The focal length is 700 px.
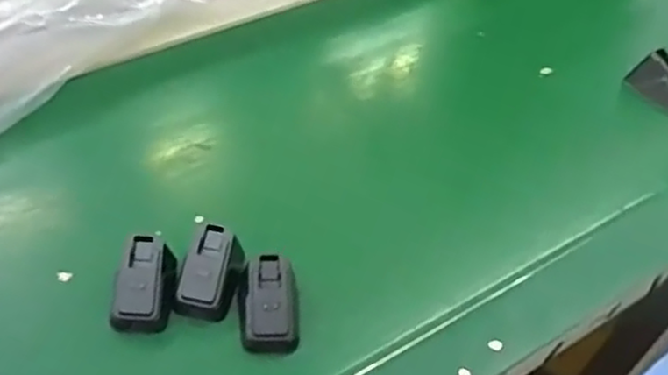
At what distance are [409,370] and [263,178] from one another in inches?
21.29

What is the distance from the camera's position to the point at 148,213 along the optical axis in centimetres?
88.6

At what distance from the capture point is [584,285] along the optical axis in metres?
0.548

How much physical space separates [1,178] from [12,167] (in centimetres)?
1.5

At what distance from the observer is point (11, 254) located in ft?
2.380

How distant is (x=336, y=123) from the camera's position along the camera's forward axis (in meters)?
1.015

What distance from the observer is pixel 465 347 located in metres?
0.517

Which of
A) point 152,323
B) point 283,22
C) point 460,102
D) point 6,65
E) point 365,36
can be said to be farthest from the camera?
point 460,102

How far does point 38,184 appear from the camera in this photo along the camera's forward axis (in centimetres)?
69.3

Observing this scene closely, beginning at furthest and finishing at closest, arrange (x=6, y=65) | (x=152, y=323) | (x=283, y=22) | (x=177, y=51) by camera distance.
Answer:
(x=283, y=22) > (x=177, y=51) > (x=6, y=65) > (x=152, y=323)

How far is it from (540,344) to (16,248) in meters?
0.524

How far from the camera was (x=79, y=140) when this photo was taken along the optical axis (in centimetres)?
70.7

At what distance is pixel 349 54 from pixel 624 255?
0.500 meters

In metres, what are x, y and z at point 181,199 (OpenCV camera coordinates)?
(-0.201, 0.016, 0.914)

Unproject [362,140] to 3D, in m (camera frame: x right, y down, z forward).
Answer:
(0.042, -0.070, 1.047)

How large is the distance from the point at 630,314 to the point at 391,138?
0.507 m

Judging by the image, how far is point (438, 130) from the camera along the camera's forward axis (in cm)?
109.6

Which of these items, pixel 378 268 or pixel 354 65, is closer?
pixel 354 65

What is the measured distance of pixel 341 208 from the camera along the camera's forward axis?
109.6 centimetres

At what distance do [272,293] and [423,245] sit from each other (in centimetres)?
68.0

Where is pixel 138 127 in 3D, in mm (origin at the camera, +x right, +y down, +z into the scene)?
(-219, -68, 778)

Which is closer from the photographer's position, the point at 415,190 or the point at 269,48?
the point at 269,48

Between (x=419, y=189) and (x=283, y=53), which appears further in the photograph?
(x=419, y=189)
